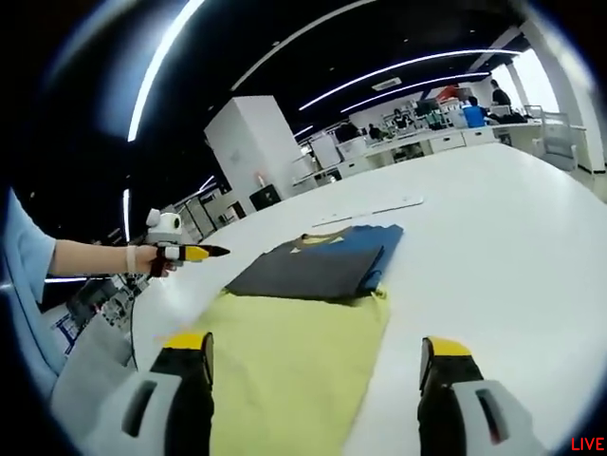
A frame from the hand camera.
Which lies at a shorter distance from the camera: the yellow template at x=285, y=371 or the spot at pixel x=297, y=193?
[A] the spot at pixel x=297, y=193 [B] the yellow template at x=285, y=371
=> B
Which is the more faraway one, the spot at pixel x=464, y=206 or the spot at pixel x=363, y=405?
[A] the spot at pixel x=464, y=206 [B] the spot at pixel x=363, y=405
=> A
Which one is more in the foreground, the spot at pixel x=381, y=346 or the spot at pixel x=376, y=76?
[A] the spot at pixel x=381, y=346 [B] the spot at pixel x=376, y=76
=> A
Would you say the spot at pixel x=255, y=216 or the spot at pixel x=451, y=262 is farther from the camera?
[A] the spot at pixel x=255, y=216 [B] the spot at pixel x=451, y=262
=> A
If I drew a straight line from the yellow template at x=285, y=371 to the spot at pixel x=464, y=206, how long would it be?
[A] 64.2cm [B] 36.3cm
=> B
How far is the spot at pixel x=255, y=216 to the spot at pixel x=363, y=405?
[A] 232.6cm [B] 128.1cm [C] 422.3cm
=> B
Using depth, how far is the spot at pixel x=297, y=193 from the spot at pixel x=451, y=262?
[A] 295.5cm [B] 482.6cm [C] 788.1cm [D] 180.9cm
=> A
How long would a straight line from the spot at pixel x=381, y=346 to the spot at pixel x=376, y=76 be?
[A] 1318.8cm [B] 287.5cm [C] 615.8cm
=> C
